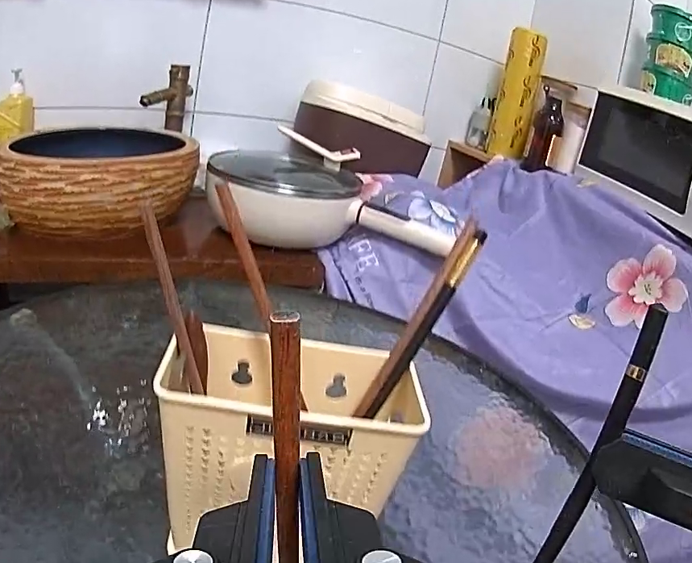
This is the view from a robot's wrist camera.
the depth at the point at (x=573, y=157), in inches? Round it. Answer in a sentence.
The range from the camera to the point at (x=573, y=157) is 42 inches.

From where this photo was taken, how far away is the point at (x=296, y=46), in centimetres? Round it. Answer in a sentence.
The z-distance from the camera to the point at (x=296, y=46) is 110 centimetres.

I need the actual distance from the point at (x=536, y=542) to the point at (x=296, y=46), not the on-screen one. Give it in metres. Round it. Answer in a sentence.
distance from the point at (x=536, y=542) to the point at (x=296, y=46) is roughly 1.11 metres

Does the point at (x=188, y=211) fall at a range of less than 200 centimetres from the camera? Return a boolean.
True

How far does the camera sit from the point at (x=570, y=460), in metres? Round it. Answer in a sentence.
The camera is separated from the point at (x=570, y=460) by 0.49 metres.

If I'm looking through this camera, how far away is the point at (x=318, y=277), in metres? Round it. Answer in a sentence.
In camera coordinates, the point at (x=318, y=277) has a depth of 0.83 metres.

